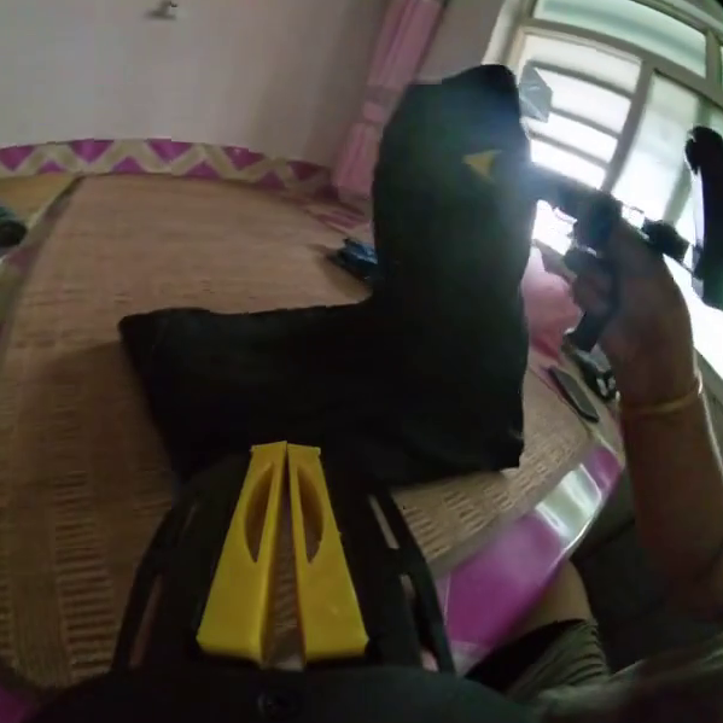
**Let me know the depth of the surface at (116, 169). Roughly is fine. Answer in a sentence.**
The distance from the camera to the surface at (116, 169) is 1.69 m.

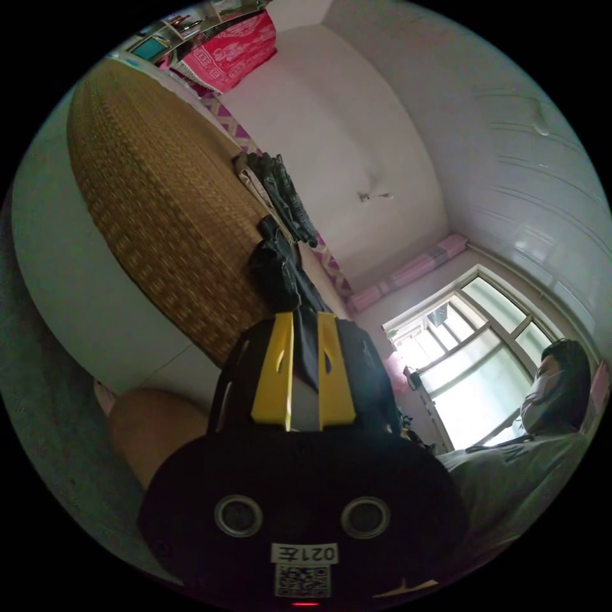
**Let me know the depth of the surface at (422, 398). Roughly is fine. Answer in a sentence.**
The distance from the camera to the surface at (422, 398) is 1.84 m.

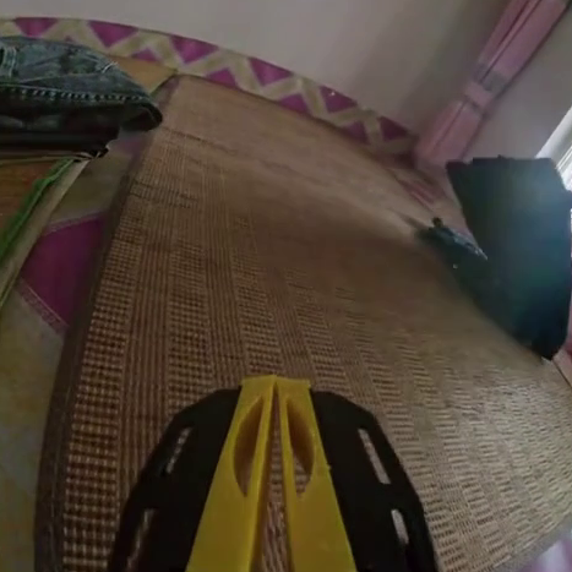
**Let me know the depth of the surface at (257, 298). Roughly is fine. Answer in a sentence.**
The distance from the camera to the surface at (257, 298) is 0.45 m.

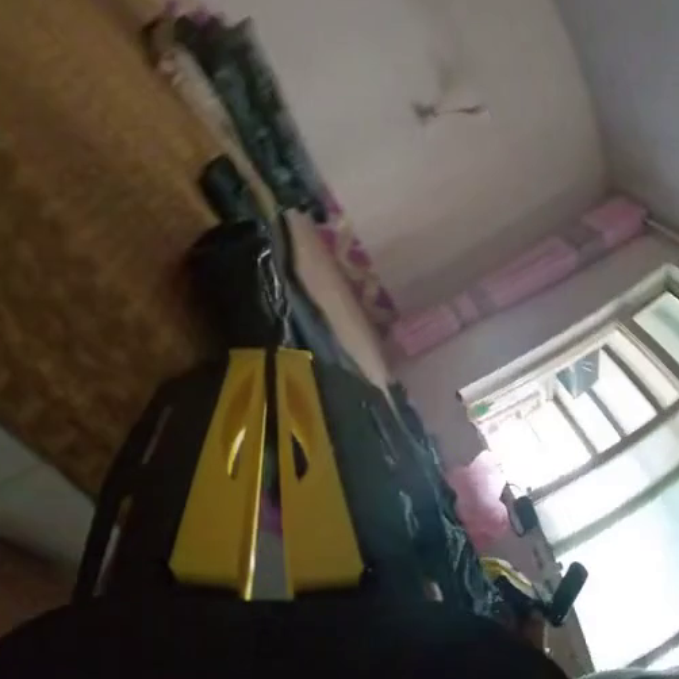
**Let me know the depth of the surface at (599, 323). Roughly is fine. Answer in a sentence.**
The distance from the camera to the surface at (599, 323) is 2.76 m.

